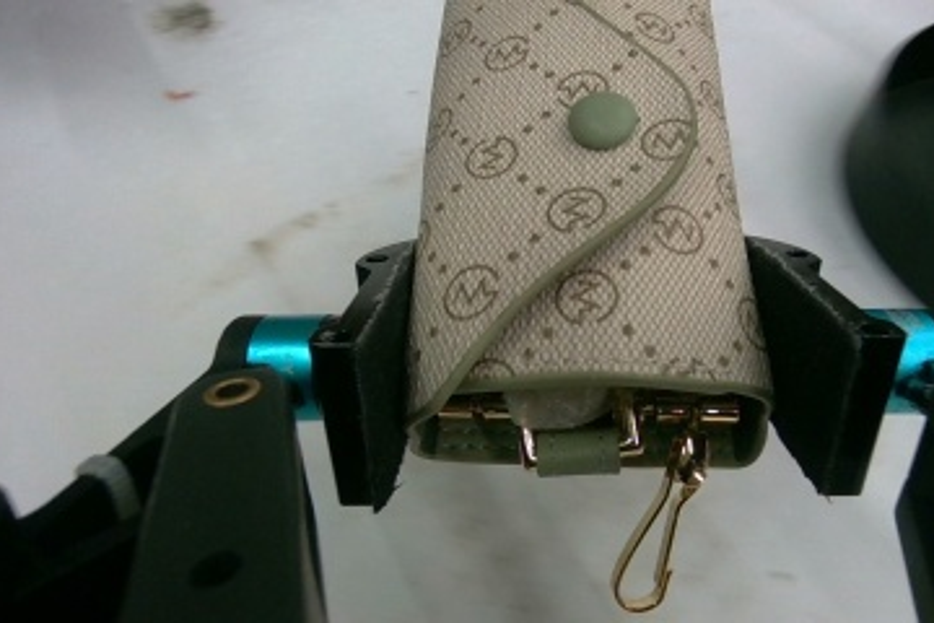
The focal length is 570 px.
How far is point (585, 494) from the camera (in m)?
0.145
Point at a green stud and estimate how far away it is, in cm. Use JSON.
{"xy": [603, 118], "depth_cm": 9.2}
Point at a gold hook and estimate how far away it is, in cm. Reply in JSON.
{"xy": [688, 460], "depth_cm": 8.9}
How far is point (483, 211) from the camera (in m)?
0.092
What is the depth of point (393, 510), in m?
0.142
